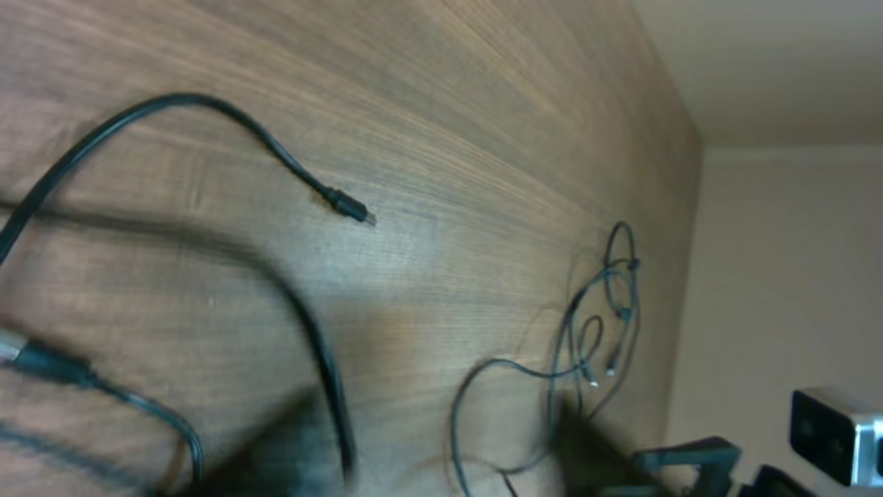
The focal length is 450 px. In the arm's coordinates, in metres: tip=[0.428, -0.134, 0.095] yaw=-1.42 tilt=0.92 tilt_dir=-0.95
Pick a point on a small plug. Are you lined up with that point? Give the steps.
Small plug: pixel (348, 206)
Where the gripper would land, going straight down: (214, 321)
Error right in the picture ≈ 0.060 m
Error up in the picture ≈ 0.044 m
Picture right, in the arm's axes = (cos(yaw), sin(yaw)) = (cos(-1.42), sin(-1.42)) = (0.150, -0.989)
Picture up, in the arm's axes = (-sin(yaw), cos(yaw)) = (0.989, 0.150)
Move = error right × picture right + error up × picture up = 0.060 × (0.150, -0.989) + 0.044 × (0.989, 0.150) = (0.053, -0.053) m
New position = tip + move = (0.428, -0.134) + (0.053, -0.053) = (0.481, -0.187) m
Length of the move = √(0.053² + (-0.053)²) = 0.075 m
Lined up (within 0.02 m)? 0.075 ≥ 0.02, so no
